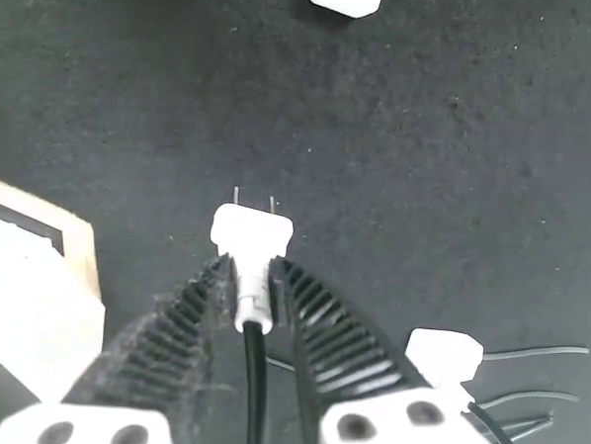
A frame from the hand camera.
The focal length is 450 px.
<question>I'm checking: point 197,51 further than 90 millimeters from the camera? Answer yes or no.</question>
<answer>yes</answer>
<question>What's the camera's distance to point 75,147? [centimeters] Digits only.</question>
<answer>19.9</answer>
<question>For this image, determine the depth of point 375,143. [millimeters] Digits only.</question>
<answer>251</answer>
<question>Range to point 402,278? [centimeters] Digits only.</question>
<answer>28.8</answer>
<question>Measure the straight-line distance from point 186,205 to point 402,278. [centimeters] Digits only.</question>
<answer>14.5</answer>
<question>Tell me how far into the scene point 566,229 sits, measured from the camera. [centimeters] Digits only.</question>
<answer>32.8</answer>
